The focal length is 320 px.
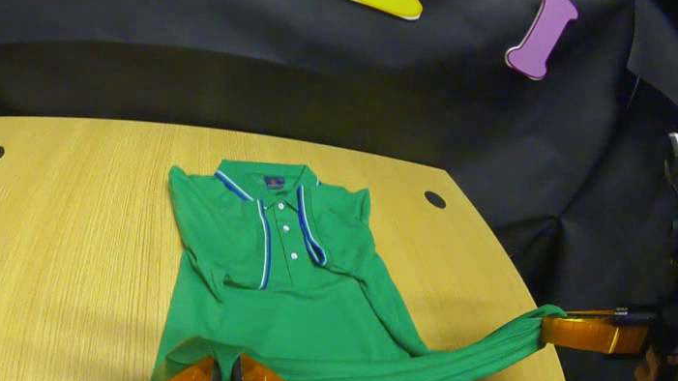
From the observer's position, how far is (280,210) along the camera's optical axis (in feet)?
1.336

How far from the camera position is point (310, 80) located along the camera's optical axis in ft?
1.695

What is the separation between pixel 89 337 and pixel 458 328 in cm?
46.4

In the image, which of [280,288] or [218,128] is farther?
[218,128]

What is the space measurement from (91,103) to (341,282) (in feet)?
1.678

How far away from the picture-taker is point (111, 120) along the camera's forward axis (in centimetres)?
42.3

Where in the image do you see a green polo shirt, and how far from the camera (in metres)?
[287, 276], 0.330 metres

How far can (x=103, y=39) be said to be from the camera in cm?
32.7

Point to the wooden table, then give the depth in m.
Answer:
[16,276], 0.167 m

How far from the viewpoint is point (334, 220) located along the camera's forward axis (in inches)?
17.25

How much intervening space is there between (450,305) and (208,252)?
360mm

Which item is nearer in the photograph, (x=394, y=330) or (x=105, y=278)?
(x=105, y=278)

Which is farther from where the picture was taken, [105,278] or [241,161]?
[241,161]

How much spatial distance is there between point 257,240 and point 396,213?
28.0cm

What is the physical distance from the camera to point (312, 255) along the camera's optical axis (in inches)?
14.44

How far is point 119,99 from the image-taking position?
1.333 feet

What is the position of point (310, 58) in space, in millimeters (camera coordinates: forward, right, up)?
(487, -28, 254)

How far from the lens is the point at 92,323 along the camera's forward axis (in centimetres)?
18.3

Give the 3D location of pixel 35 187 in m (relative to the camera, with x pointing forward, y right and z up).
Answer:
(0.260, -0.384, 0.027)
